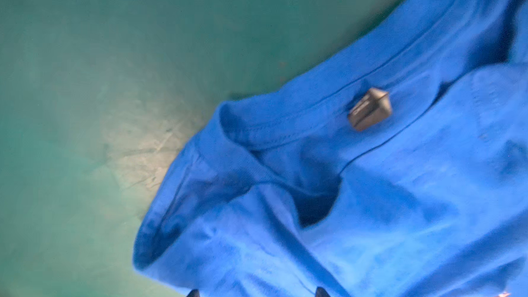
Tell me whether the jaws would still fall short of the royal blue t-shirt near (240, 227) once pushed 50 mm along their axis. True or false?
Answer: false
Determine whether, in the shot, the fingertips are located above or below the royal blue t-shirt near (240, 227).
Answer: below
